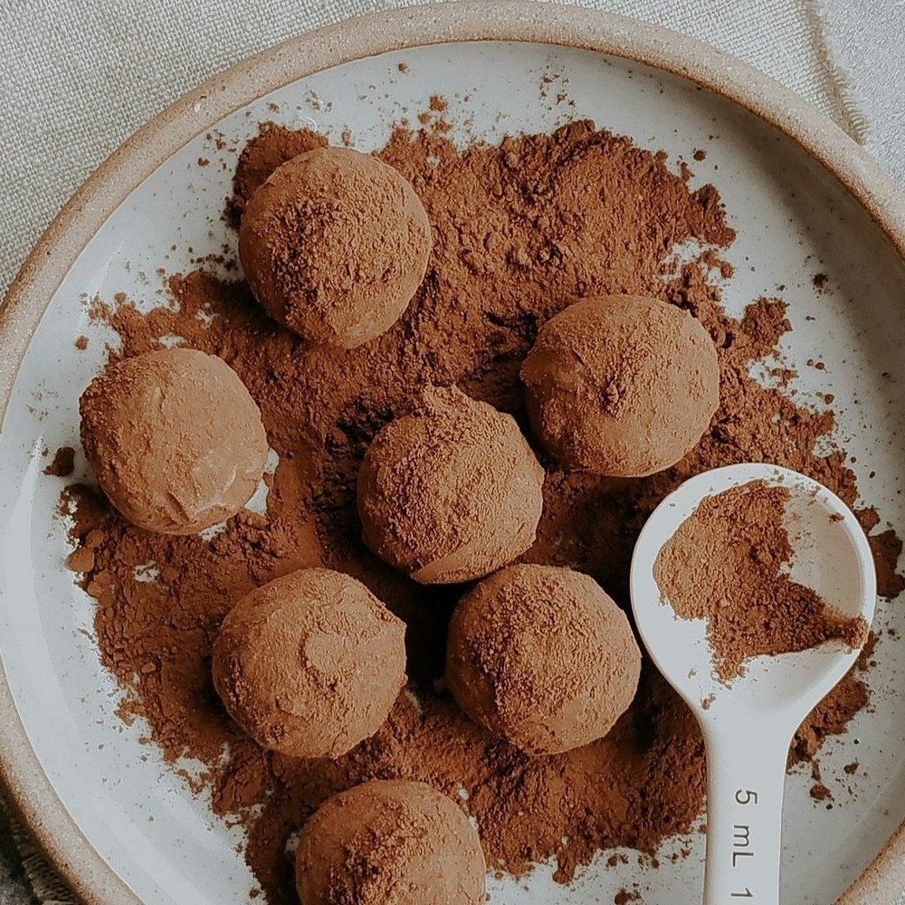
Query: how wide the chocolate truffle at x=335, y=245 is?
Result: 2.7 cm
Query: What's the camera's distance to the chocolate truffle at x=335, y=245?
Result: 21.7 cm
